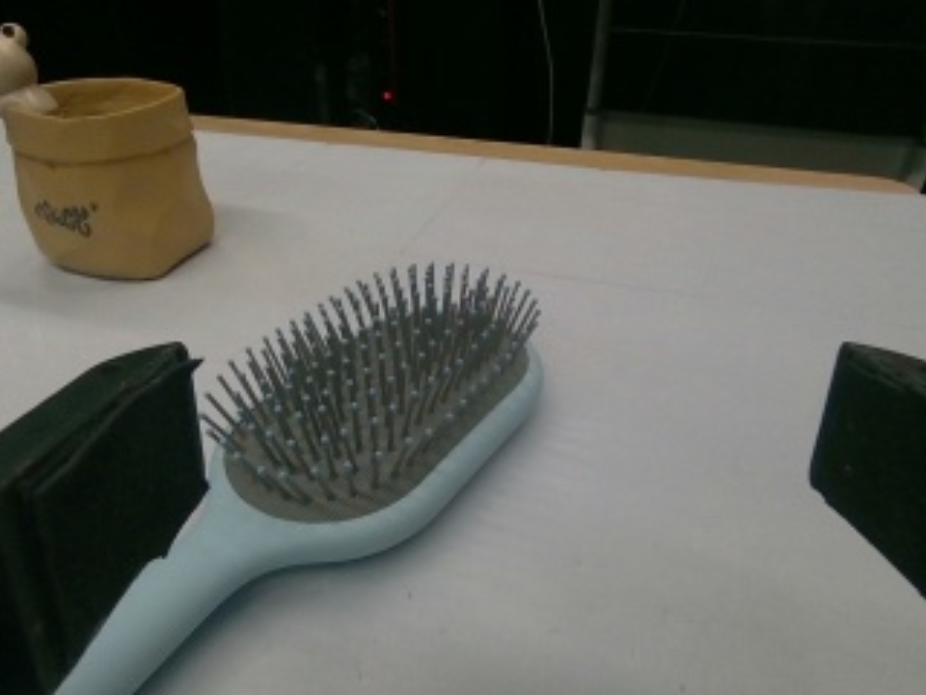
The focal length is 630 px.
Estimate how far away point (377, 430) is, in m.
0.169
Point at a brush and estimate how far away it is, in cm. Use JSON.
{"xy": [354, 473], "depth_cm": 16.1}
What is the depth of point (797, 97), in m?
1.439
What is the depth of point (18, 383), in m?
0.235
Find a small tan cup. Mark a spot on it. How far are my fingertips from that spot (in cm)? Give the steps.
Where the fingertips would meet: at (503, 383), depth ~ 11.2 cm
Small tan cup: at (114, 207), depth ~ 27.4 cm
Ahead = object depth - fingertip depth = 27.4 - 11.2 = 16.2 cm
Right of the fingertips ~ -15.7 cm
Down from the fingertips ~ -6.8 cm
Total distance = sqrt(ahead**2 + right**2 + down**2) = sqrt(16.2**2 + (-15.7)**2 + (-6.8)**2) = 23.6 cm
